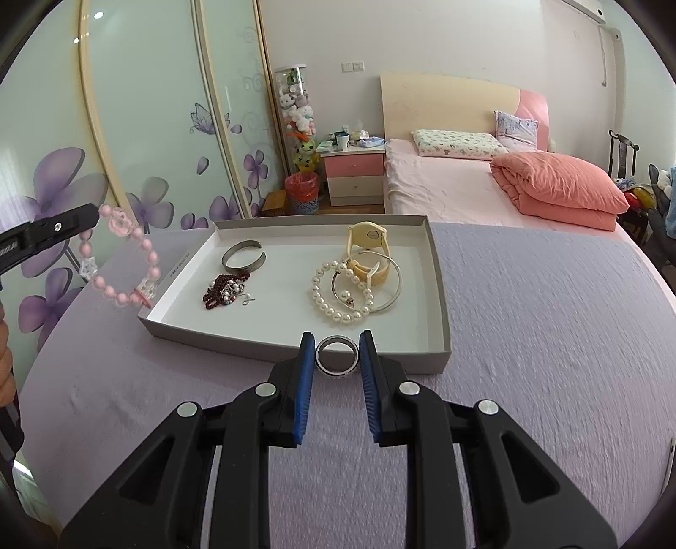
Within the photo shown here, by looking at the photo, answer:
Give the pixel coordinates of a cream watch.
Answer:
(368,249)

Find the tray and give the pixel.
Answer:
(293, 344)

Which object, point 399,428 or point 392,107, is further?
point 392,107

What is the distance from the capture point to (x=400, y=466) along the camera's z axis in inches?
5.66

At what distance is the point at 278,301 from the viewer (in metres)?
0.283

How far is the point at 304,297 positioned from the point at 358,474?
7.41 inches

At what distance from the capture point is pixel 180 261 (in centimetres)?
32.1

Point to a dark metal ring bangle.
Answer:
(338, 354)

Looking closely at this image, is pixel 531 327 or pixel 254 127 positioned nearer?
pixel 531 327

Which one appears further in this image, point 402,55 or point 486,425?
point 402,55

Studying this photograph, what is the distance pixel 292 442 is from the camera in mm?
65

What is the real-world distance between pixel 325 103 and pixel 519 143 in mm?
1605

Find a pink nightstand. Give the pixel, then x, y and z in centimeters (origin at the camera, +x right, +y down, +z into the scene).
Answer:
(355, 173), at (13.7, -74.8, 184.7)

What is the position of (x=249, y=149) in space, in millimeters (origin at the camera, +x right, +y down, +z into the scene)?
(-600, -851, 1571)

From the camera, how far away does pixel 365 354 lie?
104 mm

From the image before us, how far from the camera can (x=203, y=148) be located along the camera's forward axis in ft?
3.740

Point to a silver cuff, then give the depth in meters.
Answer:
(244, 256), 0.357 meters

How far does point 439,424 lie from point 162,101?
1354 mm

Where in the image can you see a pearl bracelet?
(342, 295)

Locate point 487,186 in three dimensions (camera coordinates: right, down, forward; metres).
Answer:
(0.788, -0.456, 1.147)

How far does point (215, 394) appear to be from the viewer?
201 millimetres

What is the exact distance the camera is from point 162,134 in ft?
2.745

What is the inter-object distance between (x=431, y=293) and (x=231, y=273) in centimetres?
25.1
